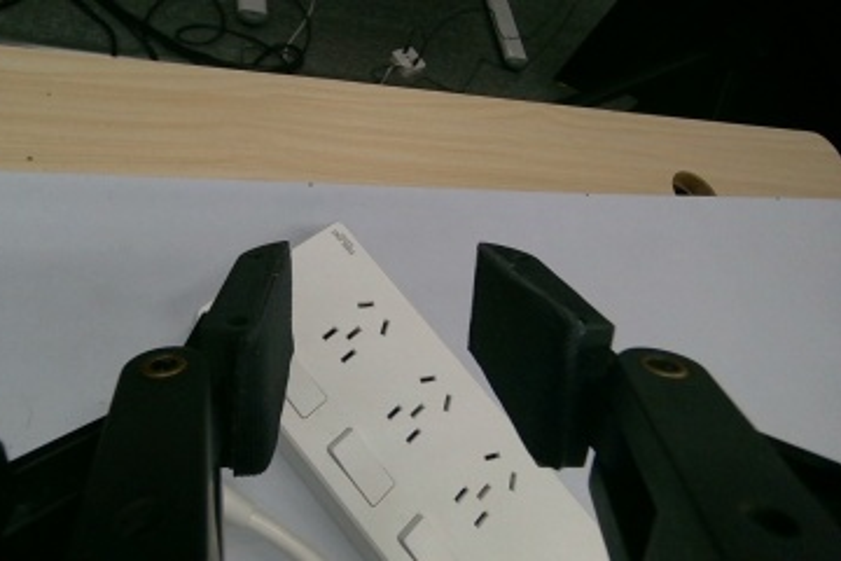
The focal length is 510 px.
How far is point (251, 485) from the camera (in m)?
0.214
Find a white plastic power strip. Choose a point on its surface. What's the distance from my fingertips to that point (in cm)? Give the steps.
Where the fingertips would meet: at (393, 289), depth: about 11.2 cm
White plastic power strip: at (405, 449), depth: about 21.5 cm
Forward = object depth - fingertip depth = 21.5 - 11.2 = 10.3 cm
Right of the fingertips: about 1.4 cm
Down from the fingertips: about 7.0 cm
Total distance = sqrt(forward^2 + right^2 + down^2) = sqrt(10.3^2 + 1.4^2 + 7.0^2) = 12.5 cm
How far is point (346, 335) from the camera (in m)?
0.228
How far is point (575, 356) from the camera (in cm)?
7.7
